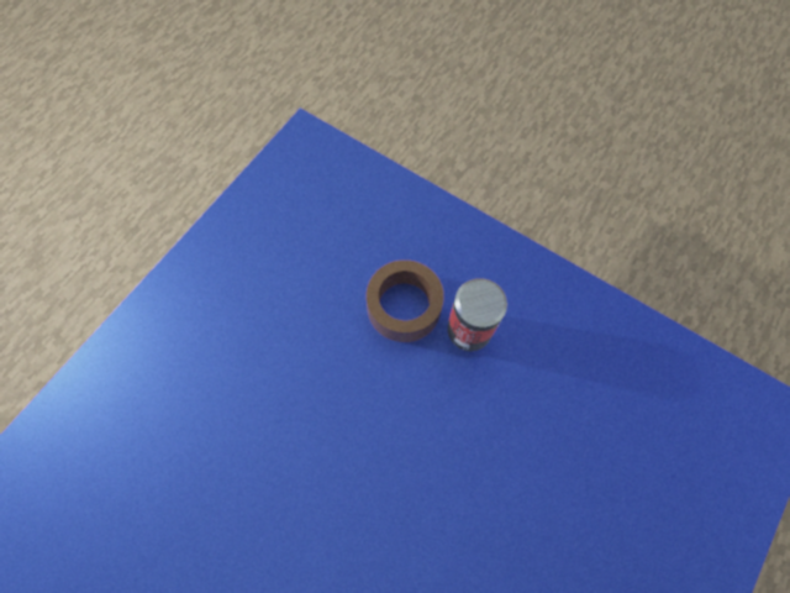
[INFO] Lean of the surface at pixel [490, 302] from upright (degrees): 90 deg
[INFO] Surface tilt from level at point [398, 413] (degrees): 0 deg
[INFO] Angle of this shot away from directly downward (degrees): 21 deg
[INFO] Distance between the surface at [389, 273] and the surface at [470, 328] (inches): 6 inches
